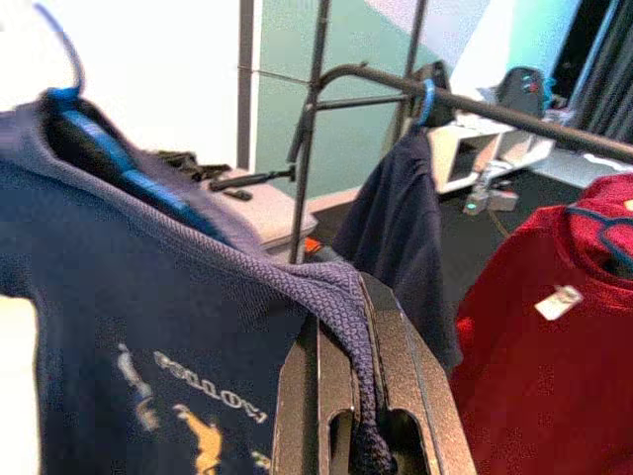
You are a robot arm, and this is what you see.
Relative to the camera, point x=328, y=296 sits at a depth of 8.5 centimeters.
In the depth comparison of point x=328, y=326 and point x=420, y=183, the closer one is point x=328, y=326.
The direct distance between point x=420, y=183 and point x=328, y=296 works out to 42.3 centimeters.
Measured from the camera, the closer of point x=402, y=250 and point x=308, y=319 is point x=308, y=319.
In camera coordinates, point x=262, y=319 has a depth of 11.0 centimeters.
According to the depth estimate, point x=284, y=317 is 10.5 centimeters from the camera.
